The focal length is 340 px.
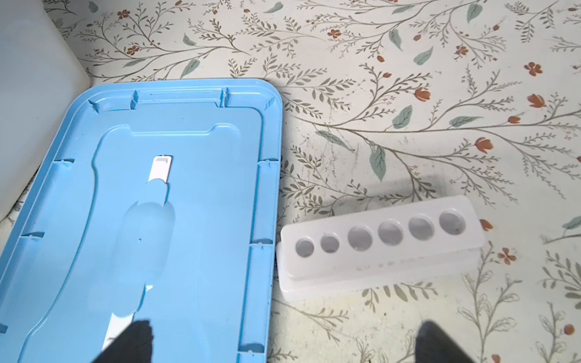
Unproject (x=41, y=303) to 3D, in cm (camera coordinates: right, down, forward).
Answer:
(-21.4, 9.6, 30.1)

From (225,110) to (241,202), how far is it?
0.103 meters

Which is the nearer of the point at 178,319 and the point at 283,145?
the point at 178,319

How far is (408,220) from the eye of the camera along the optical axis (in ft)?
0.829

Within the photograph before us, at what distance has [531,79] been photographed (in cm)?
34.6

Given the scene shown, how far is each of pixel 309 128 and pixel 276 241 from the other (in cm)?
11.4

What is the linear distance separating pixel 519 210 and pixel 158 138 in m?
0.345

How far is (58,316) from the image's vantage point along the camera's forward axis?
0.295 metres

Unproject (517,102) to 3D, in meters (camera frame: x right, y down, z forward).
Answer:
(0.223, -0.075, 0.337)

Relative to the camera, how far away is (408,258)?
0.243 m

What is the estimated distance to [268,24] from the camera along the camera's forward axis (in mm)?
419

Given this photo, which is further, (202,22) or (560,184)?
(202,22)

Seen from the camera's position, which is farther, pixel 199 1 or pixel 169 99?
pixel 199 1

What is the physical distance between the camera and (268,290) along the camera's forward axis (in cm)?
28.4

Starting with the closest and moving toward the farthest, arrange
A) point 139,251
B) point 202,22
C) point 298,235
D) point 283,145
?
point 298,235, point 139,251, point 283,145, point 202,22

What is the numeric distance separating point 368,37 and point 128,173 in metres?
0.302

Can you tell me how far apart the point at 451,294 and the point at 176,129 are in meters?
0.292

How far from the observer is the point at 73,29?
456 millimetres

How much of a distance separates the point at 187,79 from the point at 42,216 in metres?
0.198

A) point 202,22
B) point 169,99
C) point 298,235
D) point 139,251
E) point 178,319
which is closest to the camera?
point 298,235

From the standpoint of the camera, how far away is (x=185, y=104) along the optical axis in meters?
0.373

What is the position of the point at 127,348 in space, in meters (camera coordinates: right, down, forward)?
(-0.039, 0.036, 0.085)

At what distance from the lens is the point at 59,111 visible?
36.6 centimetres
